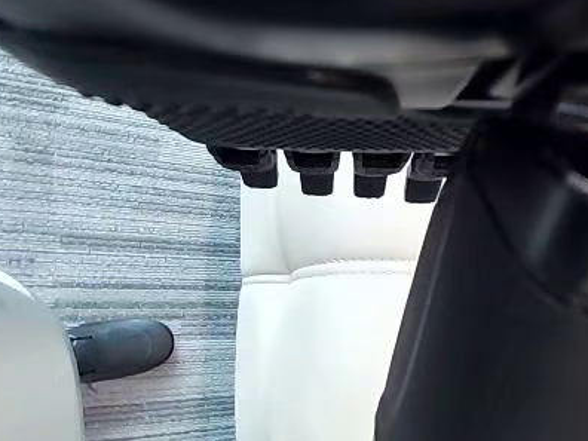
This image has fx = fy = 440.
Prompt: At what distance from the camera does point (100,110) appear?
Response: 589 millimeters

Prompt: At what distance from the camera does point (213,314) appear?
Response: 590 millimeters

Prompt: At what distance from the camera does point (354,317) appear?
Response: 275 millimeters

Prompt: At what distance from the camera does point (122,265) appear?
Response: 570 millimeters

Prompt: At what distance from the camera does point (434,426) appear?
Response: 58 millimeters

